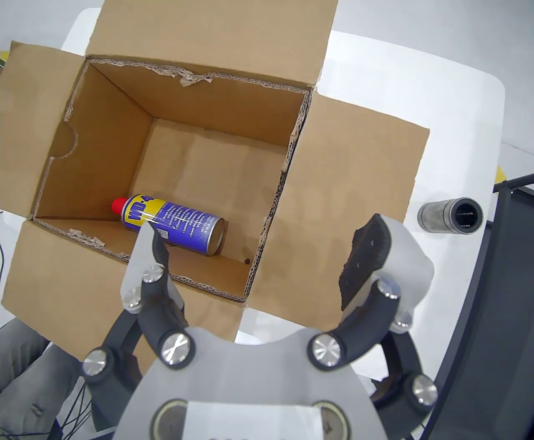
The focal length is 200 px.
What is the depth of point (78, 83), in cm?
24.4
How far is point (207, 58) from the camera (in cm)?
21.3
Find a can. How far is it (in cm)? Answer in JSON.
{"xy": [193, 229], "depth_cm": 29.7}
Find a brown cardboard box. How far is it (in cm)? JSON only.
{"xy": [188, 103], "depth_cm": 29.4}
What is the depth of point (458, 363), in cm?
44.8
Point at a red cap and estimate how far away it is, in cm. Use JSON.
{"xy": [117, 205], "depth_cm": 33.2}
